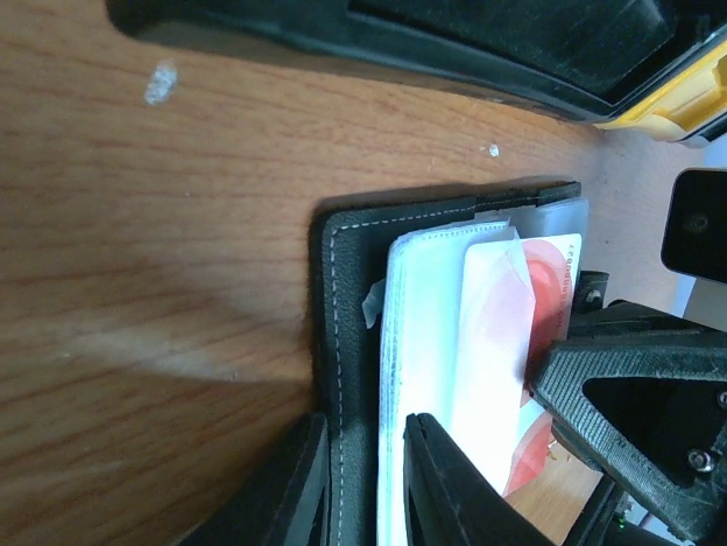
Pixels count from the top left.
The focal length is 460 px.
In this image, the depth of the spot at (385,466) is roughly 102 mm.
In this image, the depth of the spot at (134,516) is roughly 69 mm.
In this image, the depth of the spot at (56,417) is roughly 58 mm.
In this image, the depth of the spot at (704,62) is roughly 104 mm.
In this image, the depth of the spot at (68,251) is roughly 56 mm.
